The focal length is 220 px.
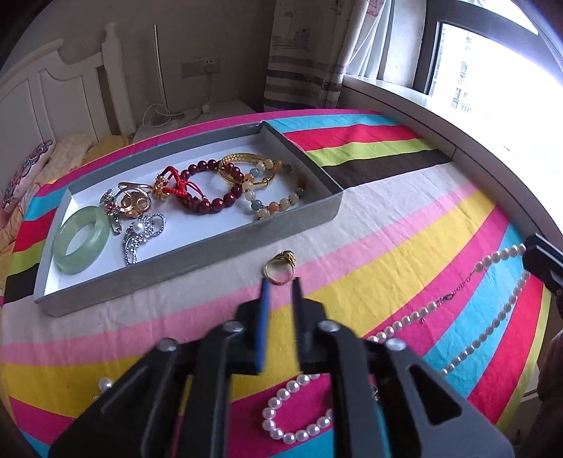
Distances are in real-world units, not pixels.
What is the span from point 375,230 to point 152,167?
26.6 cm

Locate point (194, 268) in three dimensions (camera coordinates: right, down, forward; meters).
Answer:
(-0.064, 0.027, 0.149)

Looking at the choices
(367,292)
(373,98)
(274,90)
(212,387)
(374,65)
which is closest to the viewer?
(212,387)

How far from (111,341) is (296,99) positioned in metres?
0.848

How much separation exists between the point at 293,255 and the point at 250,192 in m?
0.070

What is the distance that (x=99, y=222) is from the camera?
153 millimetres

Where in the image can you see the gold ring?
[280, 268]

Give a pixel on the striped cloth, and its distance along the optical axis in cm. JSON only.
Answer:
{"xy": [405, 225], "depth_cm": 19.5}

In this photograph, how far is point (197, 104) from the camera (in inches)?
33.55

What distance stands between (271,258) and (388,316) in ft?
0.324

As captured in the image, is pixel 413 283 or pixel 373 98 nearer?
pixel 413 283

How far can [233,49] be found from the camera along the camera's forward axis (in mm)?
718

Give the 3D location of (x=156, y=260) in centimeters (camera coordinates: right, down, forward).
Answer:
(-8.1, 1.9, 12.5)

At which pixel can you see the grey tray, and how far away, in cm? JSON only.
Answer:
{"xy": [197, 253], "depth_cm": 13.9}

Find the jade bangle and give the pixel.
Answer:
(82, 239)

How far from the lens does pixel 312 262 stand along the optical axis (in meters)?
0.164

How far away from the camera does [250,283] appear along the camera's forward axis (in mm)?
150

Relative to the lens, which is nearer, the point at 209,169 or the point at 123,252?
the point at 123,252

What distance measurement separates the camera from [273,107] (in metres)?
0.728

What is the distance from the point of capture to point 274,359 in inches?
4.58

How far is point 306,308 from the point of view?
93mm
